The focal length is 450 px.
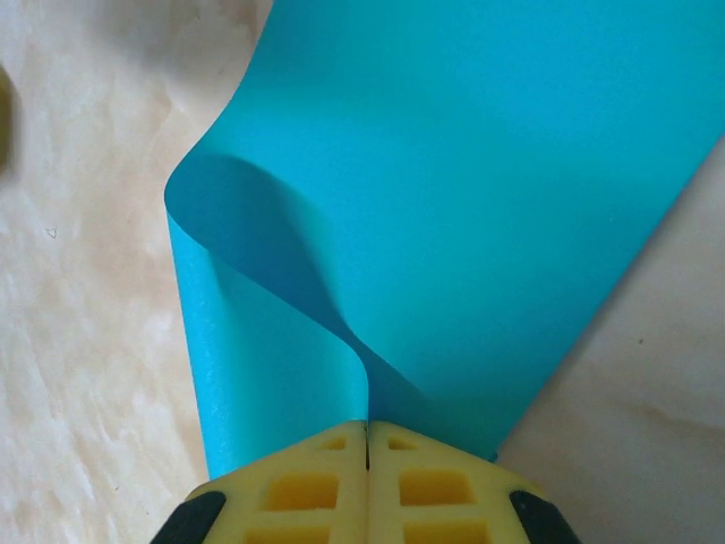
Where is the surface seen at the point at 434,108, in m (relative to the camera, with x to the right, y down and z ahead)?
(0.014, -0.032, 0.084)

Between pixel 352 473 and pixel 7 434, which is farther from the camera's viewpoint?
pixel 7 434

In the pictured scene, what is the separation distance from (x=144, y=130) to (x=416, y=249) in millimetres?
98

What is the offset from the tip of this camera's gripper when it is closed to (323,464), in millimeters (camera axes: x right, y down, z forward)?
(-7, -5, -21)

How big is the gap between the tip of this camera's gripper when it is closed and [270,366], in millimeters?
26

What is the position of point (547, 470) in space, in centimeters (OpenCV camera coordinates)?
(3.3, 3.4, 7.8)

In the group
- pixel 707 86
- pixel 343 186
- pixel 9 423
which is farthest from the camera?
pixel 9 423

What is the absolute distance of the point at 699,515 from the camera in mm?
67

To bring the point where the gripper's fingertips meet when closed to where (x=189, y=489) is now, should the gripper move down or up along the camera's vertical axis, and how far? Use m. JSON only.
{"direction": "down", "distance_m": 0.025}

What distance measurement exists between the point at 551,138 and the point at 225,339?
0.08m

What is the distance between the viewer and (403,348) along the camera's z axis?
88 millimetres

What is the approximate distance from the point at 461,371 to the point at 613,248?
0.109 feet

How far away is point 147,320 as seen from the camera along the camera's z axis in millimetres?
134

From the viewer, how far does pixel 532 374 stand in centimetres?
7.8

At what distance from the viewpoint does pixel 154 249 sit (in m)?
0.13

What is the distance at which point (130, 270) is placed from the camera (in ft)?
0.45

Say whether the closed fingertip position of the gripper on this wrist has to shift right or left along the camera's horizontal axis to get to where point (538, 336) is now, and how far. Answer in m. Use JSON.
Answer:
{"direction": "right", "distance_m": 0.030}

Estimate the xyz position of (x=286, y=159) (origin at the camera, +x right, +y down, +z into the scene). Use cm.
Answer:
(-1.7, -2.7, 10.2)

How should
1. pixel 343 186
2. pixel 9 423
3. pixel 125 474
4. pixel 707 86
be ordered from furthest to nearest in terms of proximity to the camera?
pixel 9 423
pixel 125 474
pixel 343 186
pixel 707 86

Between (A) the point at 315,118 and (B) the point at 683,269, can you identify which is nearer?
(B) the point at 683,269

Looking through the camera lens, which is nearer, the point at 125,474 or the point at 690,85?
the point at 690,85

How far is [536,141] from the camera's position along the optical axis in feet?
0.25

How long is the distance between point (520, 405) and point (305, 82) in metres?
0.08

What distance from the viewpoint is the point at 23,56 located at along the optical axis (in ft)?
0.56

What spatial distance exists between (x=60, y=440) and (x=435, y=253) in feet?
0.53

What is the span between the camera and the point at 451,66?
3.24 inches
